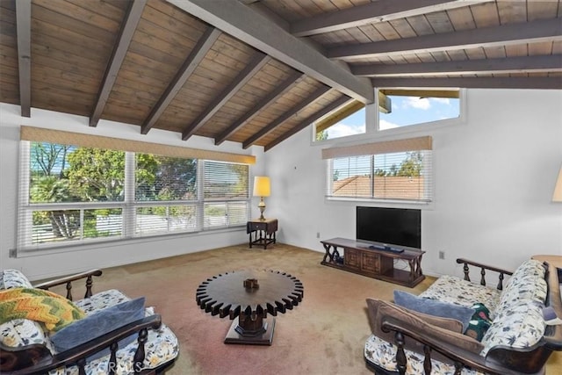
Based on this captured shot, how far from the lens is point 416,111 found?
168 inches

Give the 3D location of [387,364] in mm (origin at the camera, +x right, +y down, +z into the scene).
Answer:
(619, 1029, 1533)

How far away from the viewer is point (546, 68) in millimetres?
2697

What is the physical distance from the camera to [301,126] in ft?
19.3

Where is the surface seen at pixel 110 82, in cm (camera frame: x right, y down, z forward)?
(-214, -131, 332)

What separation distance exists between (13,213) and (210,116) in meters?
3.12

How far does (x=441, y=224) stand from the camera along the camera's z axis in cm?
396

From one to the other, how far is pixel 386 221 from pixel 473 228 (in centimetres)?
113

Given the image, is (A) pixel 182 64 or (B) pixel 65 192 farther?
(B) pixel 65 192

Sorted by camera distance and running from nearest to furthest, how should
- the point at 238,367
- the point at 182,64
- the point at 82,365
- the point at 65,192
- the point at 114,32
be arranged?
the point at 82,365
the point at 238,367
the point at 114,32
the point at 182,64
the point at 65,192

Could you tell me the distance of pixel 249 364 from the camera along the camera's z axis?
208 cm

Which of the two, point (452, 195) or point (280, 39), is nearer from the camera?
point (280, 39)

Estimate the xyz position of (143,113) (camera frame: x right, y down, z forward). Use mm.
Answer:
(-2319, -1245, 4461)

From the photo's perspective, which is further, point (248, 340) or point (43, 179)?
point (43, 179)

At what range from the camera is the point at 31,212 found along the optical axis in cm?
387

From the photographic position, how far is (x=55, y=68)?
10.5ft

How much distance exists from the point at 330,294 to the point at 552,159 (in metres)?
3.09

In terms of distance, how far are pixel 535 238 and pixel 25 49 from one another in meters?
6.04

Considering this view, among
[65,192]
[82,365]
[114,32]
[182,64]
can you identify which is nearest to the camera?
[82,365]

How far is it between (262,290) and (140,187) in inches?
144

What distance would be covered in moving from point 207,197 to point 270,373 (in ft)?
14.3

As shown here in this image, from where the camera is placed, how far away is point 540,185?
10.5 ft

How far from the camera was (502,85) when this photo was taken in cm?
337
